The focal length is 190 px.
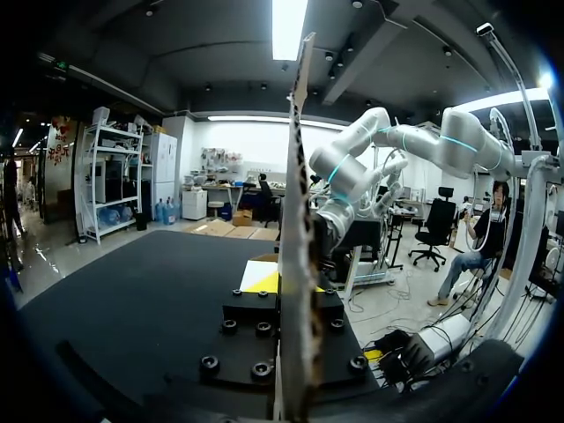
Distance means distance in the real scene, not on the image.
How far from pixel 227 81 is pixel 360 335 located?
5311 mm

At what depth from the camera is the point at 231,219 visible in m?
4.01

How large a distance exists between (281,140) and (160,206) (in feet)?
11.28

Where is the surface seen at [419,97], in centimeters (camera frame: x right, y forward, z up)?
(331.1, 306.2, 268.1)

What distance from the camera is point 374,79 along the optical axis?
3.03 metres

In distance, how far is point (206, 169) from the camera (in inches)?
187.38

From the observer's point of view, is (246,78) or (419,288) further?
(246,78)

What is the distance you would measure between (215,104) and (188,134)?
3.627 feet

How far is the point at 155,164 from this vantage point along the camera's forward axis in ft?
10.78

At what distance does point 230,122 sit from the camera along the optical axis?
4.70 m

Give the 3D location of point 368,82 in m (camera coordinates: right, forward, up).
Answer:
(1.928, 3.214, 2.824)

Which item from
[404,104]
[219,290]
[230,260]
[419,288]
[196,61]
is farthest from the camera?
[404,104]

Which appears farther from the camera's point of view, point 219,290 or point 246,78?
point 246,78

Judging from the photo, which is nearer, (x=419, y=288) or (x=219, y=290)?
(x=219, y=290)

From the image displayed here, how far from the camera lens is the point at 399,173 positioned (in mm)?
1353

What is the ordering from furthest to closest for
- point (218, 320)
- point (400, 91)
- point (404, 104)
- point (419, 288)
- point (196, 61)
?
point (404, 104)
point (400, 91)
point (196, 61)
point (419, 288)
point (218, 320)

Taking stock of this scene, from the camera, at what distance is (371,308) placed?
131.1 centimetres

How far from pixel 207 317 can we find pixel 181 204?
4.23 meters

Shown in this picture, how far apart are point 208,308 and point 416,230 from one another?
17.890 ft

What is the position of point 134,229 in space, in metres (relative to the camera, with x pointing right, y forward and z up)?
(-2.768, 2.619, -0.424)

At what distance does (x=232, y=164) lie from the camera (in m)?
4.81

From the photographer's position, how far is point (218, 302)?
320 millimetres

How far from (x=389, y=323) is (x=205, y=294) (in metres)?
1.45
